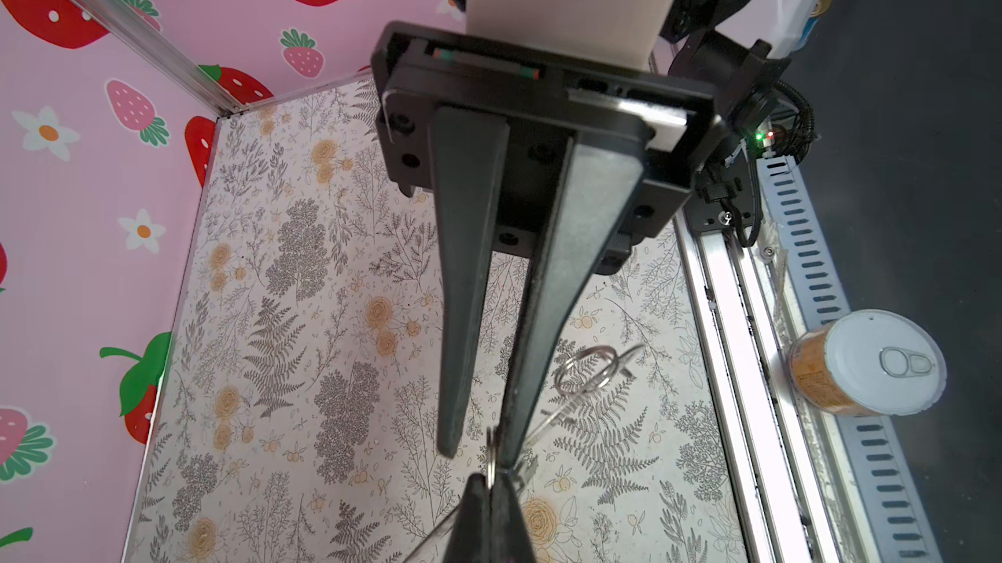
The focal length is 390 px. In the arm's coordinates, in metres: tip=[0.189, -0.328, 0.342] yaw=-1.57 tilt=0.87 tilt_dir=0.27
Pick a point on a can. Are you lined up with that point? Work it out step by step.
Can: pixel (868, 365)
Where the gripper would land, going straight down: (587, 443)
Error right in the image ≈ 0.223 m
Error up in the image ≈ 0.054 m
Image right, in the arm's axes = (cos(yaw), sin(yaw)) = (cos(-1.57), sin(-1.57)) = (0.001, -1.000)
Image up, in the arm's axes = (-sin(yaw), cos(yaw)) = (1.000, 0.001)
Move = error right × image right + error up × image up = 0.223 × (0.001, -1.000) + 0.054 × (1.000, 0.001) = (0.054, -0.223) m
Target = tip + move = (0.189, -0.328) + (0.054, -0.223) = (0.243, -0.551) m
Length of the move = √(0.054² + (-0.223)²) = 0.229 m
Lined up (within 0.02 m)? 0.229 ≥ 0.02, so no
